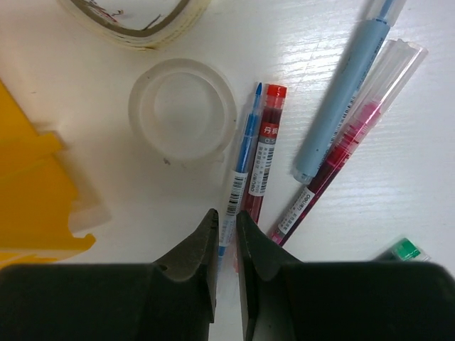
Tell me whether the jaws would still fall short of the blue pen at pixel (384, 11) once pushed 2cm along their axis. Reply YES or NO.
YES
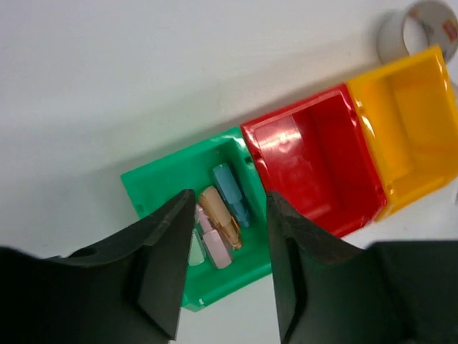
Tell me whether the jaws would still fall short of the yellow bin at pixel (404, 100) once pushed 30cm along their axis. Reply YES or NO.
NO
